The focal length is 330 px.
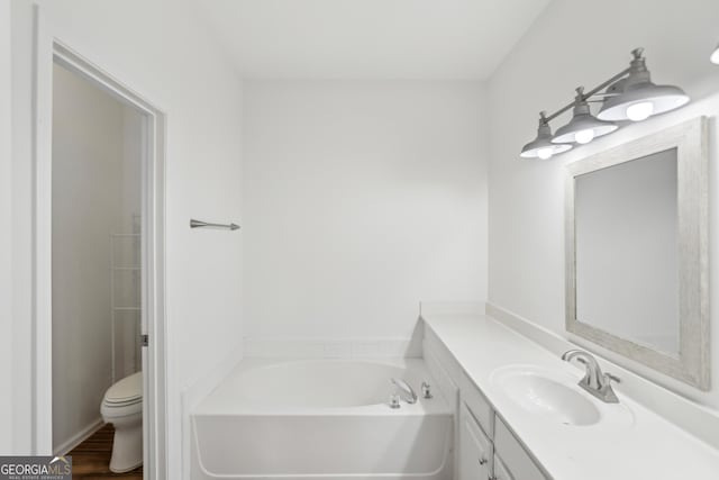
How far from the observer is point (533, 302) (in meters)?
1.89

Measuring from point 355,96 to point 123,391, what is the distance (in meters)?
2.51

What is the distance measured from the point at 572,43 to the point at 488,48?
2.31 ft

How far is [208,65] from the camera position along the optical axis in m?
1.96

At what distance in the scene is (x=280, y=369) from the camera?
7.92ft

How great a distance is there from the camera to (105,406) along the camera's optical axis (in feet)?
6.22

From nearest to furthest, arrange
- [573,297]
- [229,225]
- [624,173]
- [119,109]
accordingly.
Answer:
[624,173] → [573,297] → [229,225] → [119,109]

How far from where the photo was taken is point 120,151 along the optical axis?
271 centimetres

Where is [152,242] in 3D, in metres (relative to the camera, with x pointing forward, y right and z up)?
(1.51, -0.94, -0.01)

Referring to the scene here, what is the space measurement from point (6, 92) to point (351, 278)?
82.3 inches

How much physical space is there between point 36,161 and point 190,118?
39.0 inches

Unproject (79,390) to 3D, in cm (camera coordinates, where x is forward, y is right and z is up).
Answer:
(228, -193, -104)

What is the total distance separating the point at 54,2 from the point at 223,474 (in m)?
2.09

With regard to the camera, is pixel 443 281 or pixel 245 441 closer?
pixel 245 441

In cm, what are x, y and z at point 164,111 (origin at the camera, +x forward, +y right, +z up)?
(152, -89, 59)

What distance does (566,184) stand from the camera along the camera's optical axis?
1572 mm

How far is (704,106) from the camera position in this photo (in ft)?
3.12

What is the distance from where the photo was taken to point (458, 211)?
256 centimetres

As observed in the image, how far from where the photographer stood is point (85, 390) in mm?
2340

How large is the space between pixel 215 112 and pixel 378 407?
6.50 feet

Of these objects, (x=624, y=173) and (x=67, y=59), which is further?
(x=624, y=173)

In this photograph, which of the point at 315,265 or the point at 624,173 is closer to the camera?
the point at 624,173

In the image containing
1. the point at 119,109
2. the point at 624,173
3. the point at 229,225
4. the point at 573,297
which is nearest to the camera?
the point at 624,173
